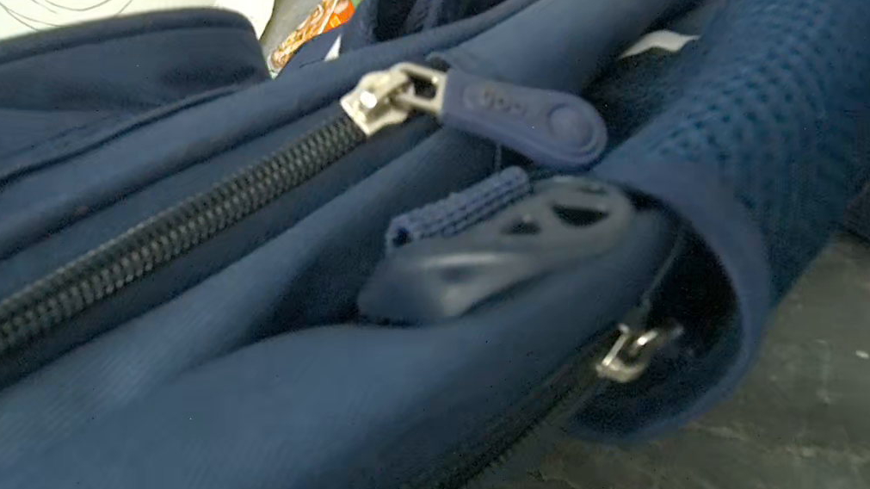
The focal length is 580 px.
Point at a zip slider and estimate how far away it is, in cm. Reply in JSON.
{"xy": [539, 114], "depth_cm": 11.7}
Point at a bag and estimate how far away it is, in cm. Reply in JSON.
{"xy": [10, 366], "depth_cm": 10.0}
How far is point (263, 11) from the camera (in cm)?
60.4
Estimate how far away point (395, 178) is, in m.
0.12
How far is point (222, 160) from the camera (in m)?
0.13
